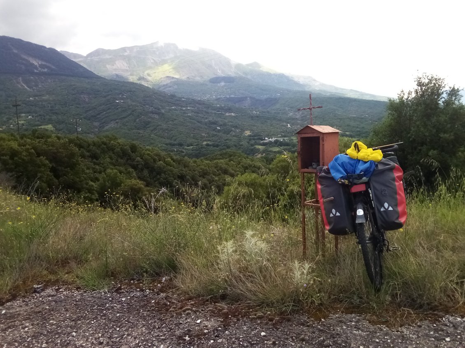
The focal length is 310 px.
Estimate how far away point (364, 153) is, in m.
2.46
